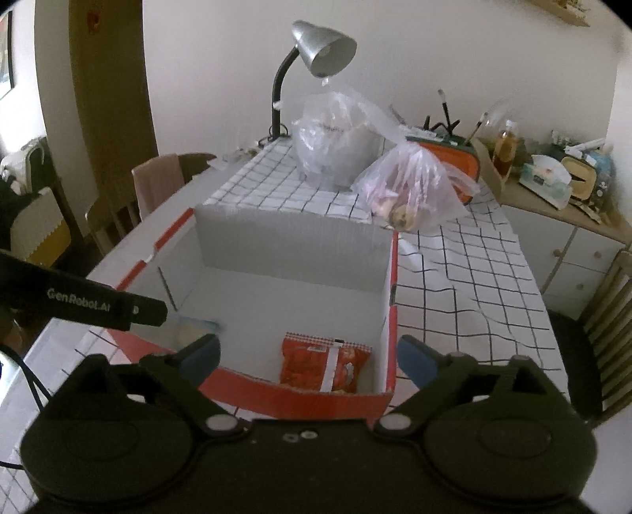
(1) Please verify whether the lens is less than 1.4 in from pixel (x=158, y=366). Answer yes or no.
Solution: no
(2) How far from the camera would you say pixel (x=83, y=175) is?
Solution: 62.0 in
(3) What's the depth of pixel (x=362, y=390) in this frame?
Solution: 11.3 in
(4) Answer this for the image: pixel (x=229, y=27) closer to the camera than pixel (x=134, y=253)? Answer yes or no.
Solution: no
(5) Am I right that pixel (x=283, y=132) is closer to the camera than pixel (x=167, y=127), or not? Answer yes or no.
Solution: yes
